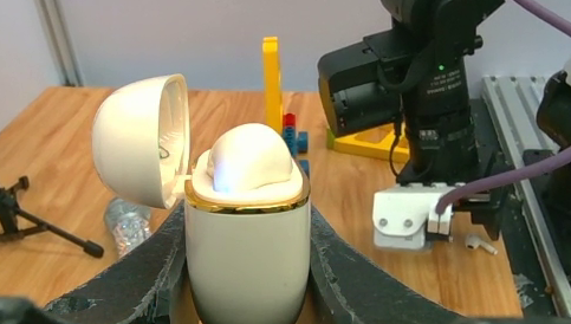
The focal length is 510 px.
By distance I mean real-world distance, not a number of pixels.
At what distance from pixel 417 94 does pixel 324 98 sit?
0.07 m

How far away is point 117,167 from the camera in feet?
0.26

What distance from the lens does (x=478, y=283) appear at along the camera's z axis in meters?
0.50

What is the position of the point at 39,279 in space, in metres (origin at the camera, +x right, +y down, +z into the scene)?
(-0.259, 0.124, 0.526)

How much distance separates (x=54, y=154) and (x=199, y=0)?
334mm

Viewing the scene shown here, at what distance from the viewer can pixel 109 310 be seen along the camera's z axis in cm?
6.8

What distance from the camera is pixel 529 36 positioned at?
2.586 feet

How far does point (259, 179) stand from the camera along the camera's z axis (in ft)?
0.28

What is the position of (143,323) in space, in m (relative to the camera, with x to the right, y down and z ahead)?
(-0.017, 0.020, 0.062)

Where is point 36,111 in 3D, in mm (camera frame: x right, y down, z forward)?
(-415, -83, 821)

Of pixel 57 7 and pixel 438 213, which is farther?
pixel 57 7

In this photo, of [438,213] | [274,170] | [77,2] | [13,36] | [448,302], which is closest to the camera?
[274,170]

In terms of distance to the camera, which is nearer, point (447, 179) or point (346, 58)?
point (346, 58)

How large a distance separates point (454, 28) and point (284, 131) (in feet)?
0.98

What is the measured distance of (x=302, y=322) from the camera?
0.336 ft

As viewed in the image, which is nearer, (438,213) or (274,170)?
(274,170)

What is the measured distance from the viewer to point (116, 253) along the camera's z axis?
55.1 centimetres

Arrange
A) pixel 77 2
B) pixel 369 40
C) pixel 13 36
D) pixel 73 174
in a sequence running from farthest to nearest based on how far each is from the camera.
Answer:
pixel 77 2, pixel 13 36, pixel 73 174, pixel 369 40

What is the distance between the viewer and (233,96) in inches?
32.58

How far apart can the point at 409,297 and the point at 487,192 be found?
0.38 metres

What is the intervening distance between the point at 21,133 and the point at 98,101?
0.13 m

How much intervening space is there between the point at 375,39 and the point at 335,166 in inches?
10.20

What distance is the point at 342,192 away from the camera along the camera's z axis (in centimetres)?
62.1
